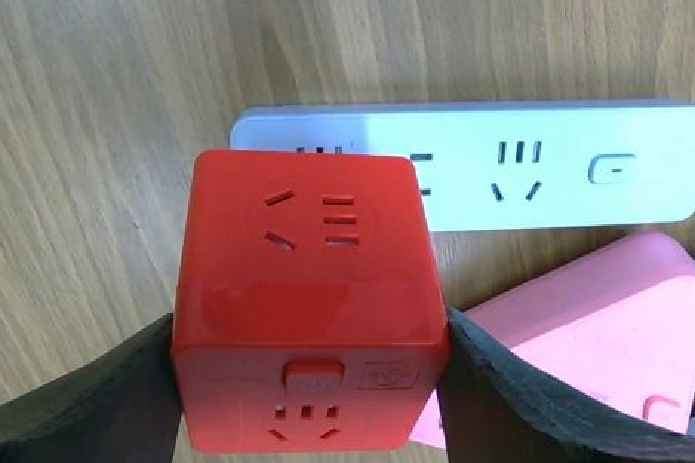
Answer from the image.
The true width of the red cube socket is 57 mm.
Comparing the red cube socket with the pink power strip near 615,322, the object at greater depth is the pink power strip.
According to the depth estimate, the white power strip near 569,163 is 208 mm from the camera.
